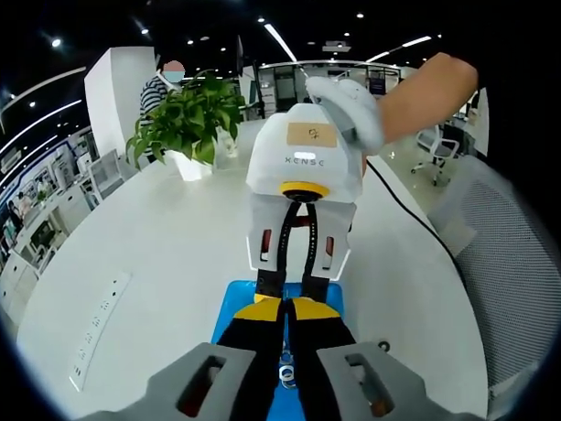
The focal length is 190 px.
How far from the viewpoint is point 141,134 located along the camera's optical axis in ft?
1.369

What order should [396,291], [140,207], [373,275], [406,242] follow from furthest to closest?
[140,207], [406,242], [373,275], [396,291]

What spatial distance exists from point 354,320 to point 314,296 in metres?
0.098

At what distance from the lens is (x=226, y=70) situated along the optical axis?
4.229 meters

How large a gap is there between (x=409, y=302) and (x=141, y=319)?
0.386 metres

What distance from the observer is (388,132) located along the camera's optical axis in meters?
0.187

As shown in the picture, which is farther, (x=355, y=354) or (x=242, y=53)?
(x=242, y=53)

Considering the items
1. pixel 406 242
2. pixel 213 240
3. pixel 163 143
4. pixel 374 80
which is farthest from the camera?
pixel 374 80

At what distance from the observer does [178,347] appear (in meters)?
0.175

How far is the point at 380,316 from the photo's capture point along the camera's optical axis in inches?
7.40

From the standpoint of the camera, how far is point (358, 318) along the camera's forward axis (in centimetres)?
19.4

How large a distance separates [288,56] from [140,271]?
6.303m

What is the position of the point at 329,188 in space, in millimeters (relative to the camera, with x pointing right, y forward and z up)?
(27, 102, 12)

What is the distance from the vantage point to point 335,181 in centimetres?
9.4

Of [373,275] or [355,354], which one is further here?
[373,275]

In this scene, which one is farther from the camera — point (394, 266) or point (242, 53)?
point (242, 53)

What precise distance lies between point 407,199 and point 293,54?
6.093 meters

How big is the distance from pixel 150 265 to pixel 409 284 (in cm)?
43.7

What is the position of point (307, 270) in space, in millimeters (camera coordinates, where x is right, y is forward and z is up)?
(22, 149, -48)

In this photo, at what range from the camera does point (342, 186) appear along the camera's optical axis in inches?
3.86

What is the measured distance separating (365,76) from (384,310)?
651.2cm

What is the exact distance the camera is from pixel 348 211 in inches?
5.84

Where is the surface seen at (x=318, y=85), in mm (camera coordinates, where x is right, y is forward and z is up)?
(22, 95, 74)
